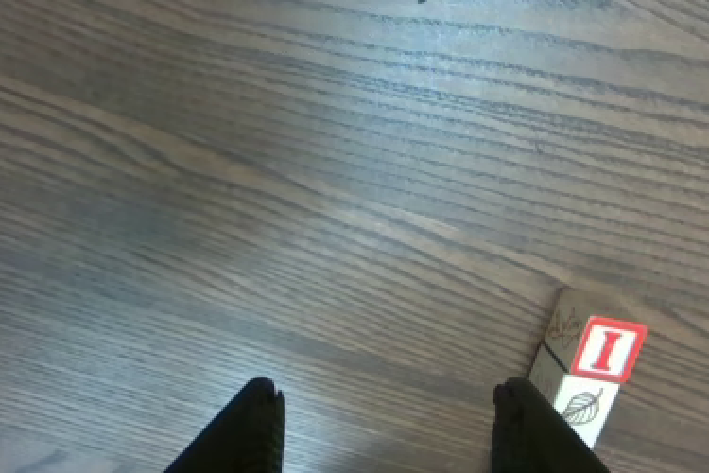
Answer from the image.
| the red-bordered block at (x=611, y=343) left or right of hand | right |
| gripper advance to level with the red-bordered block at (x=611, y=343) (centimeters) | 14.8 |
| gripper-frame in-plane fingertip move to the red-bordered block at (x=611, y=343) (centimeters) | right 10.4 and down 10.9 |
